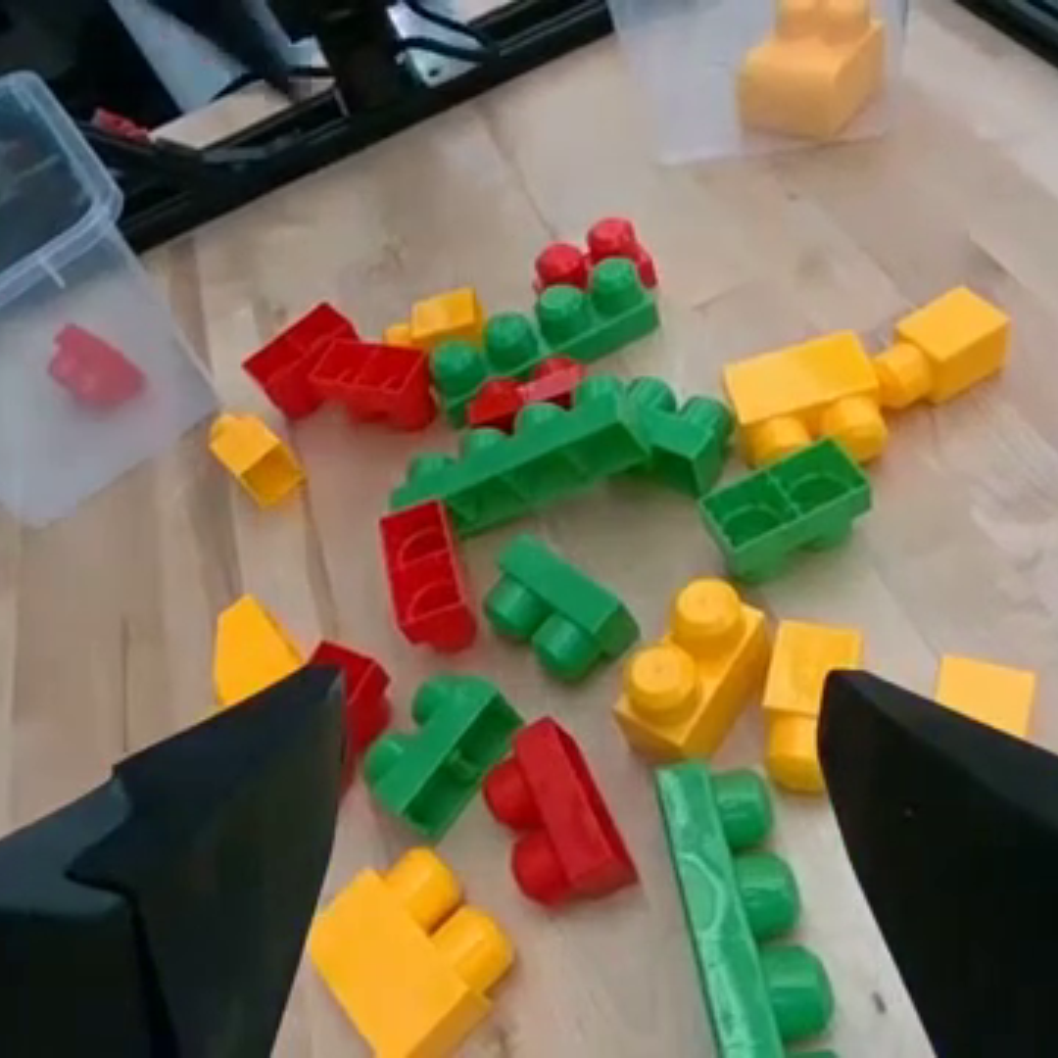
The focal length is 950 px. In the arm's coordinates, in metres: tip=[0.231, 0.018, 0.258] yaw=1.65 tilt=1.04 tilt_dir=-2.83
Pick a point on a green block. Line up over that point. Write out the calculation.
Green block: at (765, 983)
Spot straight below the gripper: (823, 1044)
Error right in the image ~ -0.013 m
Error up in the image ~ 0.015 m
Image right, in the arm's axes = (cos(yaw), sin(yaw)) = (cos(1.65), sin(1.65)) = (-0.079, 0.997)
Image up, in the arm's axes = (-sin(yaw), cos(yaw)) = (-0.997, -0.079)
Move = error right * image right + error up * image up = -0.013 * (-0.079, 0.997) + 0.015 * (-0.997, -0.079) = (-0.014, -0.014) m
Goal = tip + move = (0.231, 0.018) + (-0.014, -0.014) = (0.217, 0.004) m
Length of the move = sqrt((-0.014)**2 + (-0.014)**2) = 0.01980 m
Lined up before the move (within 0.02 m)? 0.01980 < 0.02, so yes
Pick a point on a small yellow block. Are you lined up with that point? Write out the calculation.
Small yellow block: at (260, 459)
Spot straight below the gripper: (823, 1044)
Error right in the image ~ -0.237 m
Error up in the image ~ 0.287 m
Image right, in the arm's axes = (cos(yaw), sin(yaw)) = (cos(1.65), sin(1.65)) = (-0.079, 0.997)
Image up, in the arm's axes = (-sin(yaw), cos(yaw)) = (-0.997, -0.079)
Move = error right * image right + error up * image up = -0.237 * (-0.079, 0.997) + 0.287 * (-0.997, -0.079) = (-0.267, -0.259) m
Goal = tip + move = (0.231, 0.018) + (-0.267, -0.259) = (-0.036, -0.241) m
Length of the move = sqrt((-0.267)**2 + (-0.259)**2) = 0.372 m
Lined up (within 0.02 m)? 0.372 >= 0.02, so no
